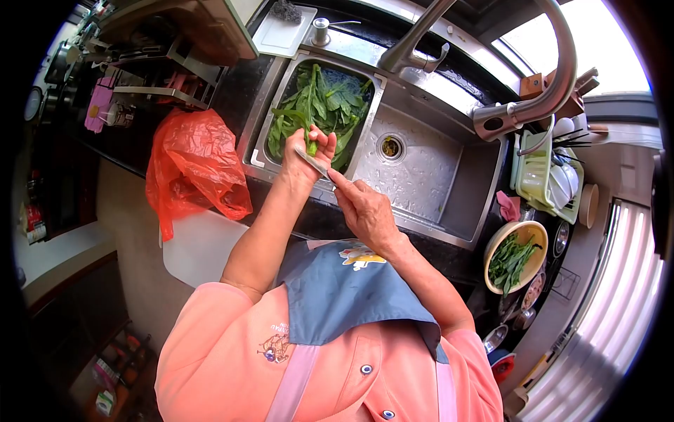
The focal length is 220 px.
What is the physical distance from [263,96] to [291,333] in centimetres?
50.0

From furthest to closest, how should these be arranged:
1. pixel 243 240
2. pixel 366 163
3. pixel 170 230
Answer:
pixel 366 163 → pixel 170 230 → pixel 243 240

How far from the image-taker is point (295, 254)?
1.536 feet

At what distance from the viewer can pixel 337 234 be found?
54.0 centimetres

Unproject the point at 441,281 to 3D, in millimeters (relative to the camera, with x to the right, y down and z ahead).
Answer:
(185, 140, 349)

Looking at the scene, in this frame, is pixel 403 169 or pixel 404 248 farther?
pixel 403 169

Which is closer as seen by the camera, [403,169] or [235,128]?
[235,128]

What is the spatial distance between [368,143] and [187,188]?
1.938 feet

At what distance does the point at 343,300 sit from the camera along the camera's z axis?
0.848ft

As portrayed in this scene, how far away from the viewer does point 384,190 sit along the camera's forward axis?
0.759 m

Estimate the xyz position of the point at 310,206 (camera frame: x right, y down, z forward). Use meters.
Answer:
(-0.073, 0.001, 0.517)

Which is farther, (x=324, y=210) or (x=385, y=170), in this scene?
(x=385, y=170)

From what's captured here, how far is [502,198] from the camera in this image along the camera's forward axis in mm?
560

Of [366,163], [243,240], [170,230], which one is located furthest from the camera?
[366,163]

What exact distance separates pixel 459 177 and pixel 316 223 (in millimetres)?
608

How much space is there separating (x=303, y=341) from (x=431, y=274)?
25.8 cm

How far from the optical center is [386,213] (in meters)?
0.357

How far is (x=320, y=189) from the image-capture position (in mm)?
515

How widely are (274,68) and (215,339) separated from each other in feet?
1.864

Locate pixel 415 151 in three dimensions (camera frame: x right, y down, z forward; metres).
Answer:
(0.274, -0.199, 0.750)

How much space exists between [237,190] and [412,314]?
462 millimetres

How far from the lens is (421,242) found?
56.5cm

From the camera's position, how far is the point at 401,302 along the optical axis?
21.6cm
